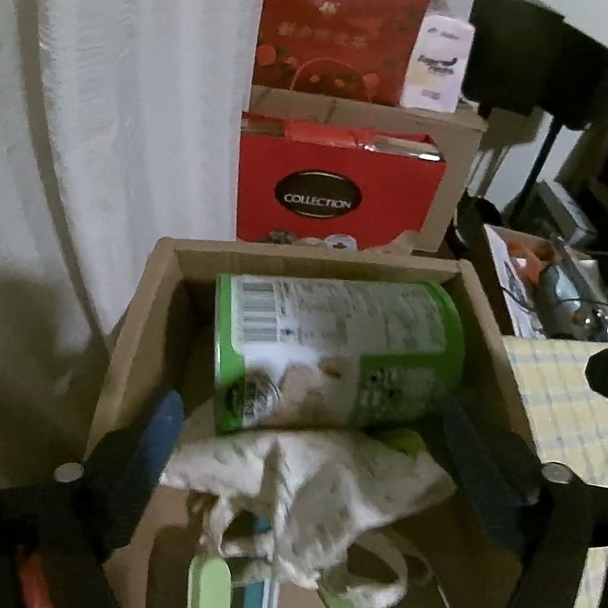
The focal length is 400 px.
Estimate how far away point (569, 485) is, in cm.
6.5
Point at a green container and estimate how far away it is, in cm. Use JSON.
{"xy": [306, 352], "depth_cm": 20.1}
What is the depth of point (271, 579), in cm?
19.0
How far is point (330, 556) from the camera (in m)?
0.152
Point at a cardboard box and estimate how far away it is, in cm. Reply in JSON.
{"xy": [163, 346], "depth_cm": 24.6}
